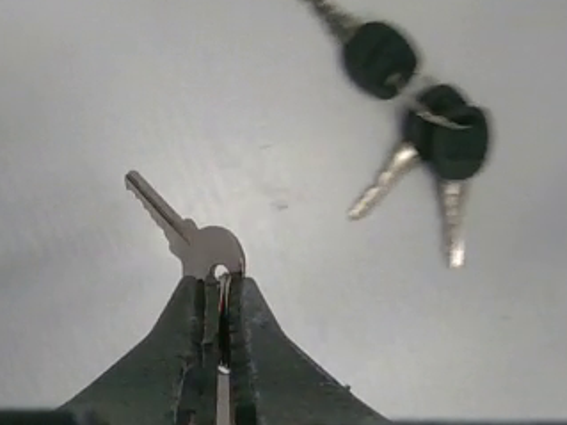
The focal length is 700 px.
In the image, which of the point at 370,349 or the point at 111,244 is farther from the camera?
the point at 370,349

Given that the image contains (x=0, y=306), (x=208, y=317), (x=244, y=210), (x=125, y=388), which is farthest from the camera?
(x=244, y=210)

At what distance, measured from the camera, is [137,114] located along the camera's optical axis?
0.802 feet

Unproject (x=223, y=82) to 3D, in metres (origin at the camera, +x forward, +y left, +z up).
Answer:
(0.253, 0.022, 0.047)

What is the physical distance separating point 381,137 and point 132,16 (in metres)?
0.103

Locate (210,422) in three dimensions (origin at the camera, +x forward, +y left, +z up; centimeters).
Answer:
(8.3, 0.9, -2.5)

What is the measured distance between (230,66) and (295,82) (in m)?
0.026

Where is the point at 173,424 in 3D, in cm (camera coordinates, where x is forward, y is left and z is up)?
(7.1, 1.1, -2.2)

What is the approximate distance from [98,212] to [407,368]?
0.439ft

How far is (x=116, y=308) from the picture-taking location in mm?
244

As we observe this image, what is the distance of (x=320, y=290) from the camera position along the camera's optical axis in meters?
0.266

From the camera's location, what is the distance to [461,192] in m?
0.281

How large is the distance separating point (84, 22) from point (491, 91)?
160 millimetres

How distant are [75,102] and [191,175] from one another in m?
0.048

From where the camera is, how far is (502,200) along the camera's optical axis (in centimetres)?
28.8

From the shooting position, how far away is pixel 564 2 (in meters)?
0.294

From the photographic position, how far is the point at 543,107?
0.959 feet

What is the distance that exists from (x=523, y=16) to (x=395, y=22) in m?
0.056

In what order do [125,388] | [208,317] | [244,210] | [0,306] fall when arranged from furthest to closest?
1. [244,210]
2. [0,306]
3. [208,317]
4. [125,388]

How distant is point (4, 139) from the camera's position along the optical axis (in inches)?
9.11

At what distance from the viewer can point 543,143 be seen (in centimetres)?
29.3

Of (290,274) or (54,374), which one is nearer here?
(54,374)

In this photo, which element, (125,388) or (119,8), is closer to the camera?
(125,388)
